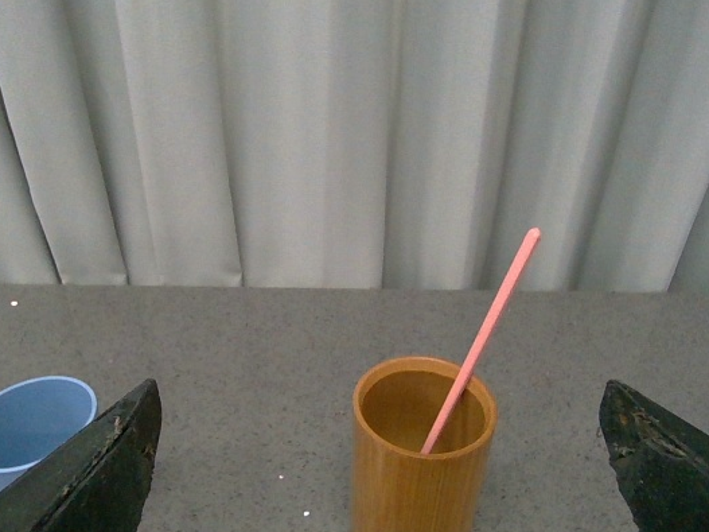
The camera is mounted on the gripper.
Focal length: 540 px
[INFO] 3D dist the spot at pixel column 362, row 414 to the spot at pixel column 160, row 18: 40.3 centimeters
[INFO] deeper of the spot at pixel column 43, row 275 and the spot at pixel column 362, row 414: the spot at pixel column 43, row 275
[INFO] the spot at pixel column 271, row 433 depth value: 45.6 centimeters
[INFO] measured depth of the spot at pixel column 225, row 439: 44.6 centimeters
[INFO] the spot at pixel column 160, row 18 camera distance: 48.6 centimeters
[INFO] est. distance the spot at pixel column 271, row 433 to the spot at pixel column 43, row 275: 39.2 centimeters
[INFO] camera range to the spot at pixel column 676, row 322: 61.3 centimeters
